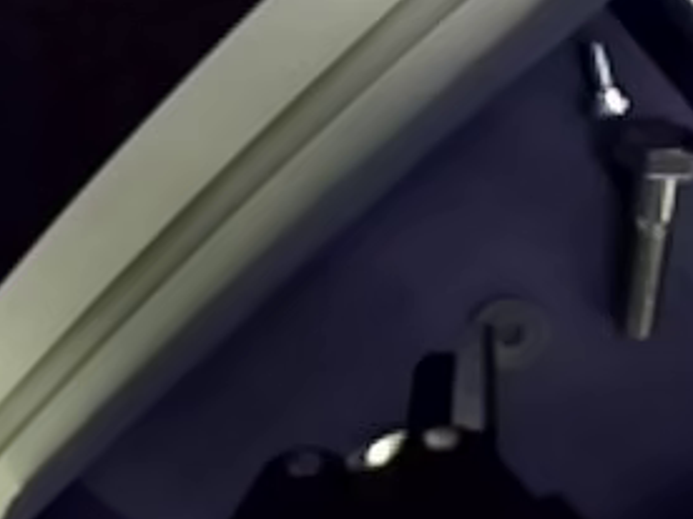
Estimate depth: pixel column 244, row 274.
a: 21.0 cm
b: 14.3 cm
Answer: a
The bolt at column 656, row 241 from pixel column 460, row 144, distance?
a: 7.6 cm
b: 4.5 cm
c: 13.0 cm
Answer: b
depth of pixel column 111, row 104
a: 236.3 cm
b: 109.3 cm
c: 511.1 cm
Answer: b
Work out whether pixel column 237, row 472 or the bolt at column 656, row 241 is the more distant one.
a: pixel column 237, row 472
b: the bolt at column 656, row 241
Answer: a
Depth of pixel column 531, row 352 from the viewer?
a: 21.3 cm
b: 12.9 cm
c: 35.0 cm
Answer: a
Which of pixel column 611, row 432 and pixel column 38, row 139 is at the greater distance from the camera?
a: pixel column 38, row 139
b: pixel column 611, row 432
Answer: a
